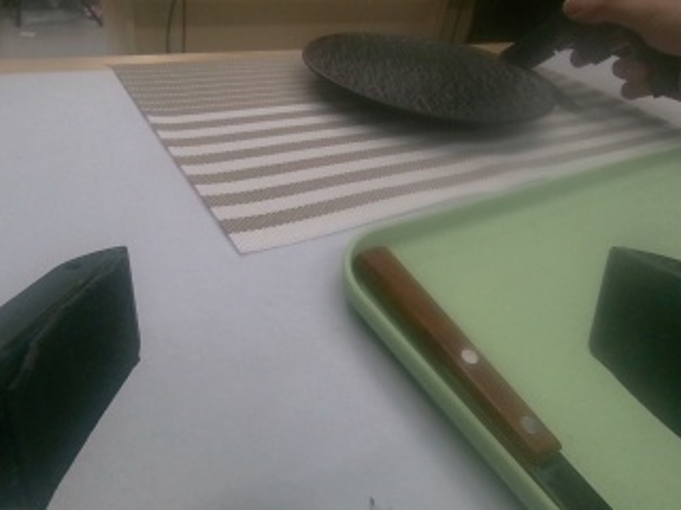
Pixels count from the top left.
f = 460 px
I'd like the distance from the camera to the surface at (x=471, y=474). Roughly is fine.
14cm
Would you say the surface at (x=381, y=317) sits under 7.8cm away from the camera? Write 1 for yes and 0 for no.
0
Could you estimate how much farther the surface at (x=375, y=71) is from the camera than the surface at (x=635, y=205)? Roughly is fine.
11cm
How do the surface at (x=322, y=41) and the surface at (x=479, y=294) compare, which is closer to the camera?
the surface at (x=479, y=294)
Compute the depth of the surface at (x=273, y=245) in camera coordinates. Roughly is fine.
21cm
